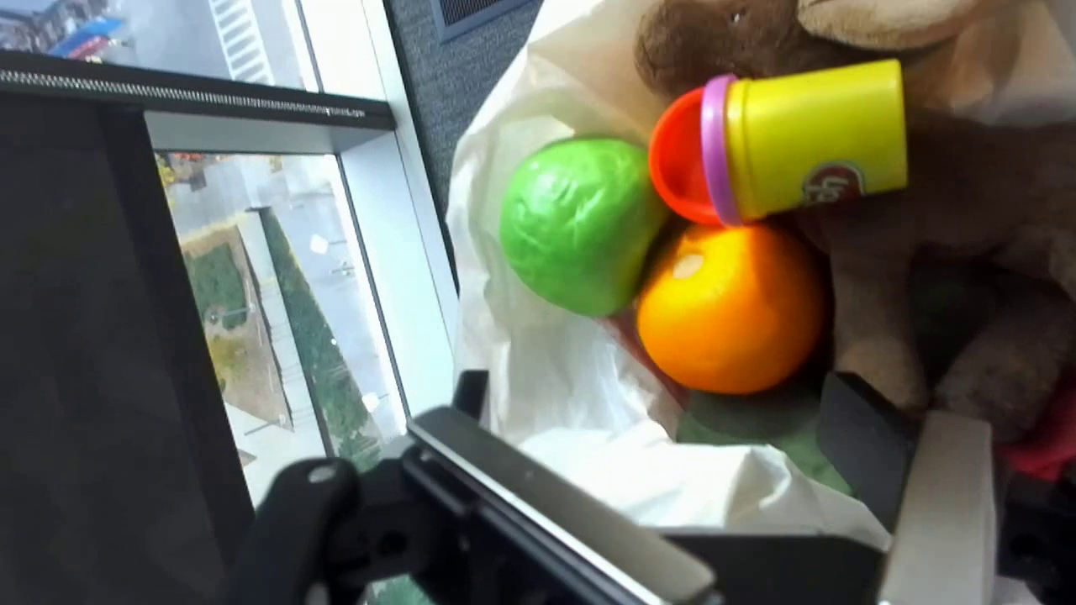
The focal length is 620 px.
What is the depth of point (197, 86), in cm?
90.2
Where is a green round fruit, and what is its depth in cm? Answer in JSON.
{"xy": [579, 227], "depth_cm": 25.1}
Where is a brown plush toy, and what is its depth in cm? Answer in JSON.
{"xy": [967, 186], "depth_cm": 20.2}
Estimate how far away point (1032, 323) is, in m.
0.205
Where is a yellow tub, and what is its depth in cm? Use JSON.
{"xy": [820, 139], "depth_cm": 18.7}
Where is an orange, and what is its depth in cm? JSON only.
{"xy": [732, 311], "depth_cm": 23.4}
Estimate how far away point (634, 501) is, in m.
0.227
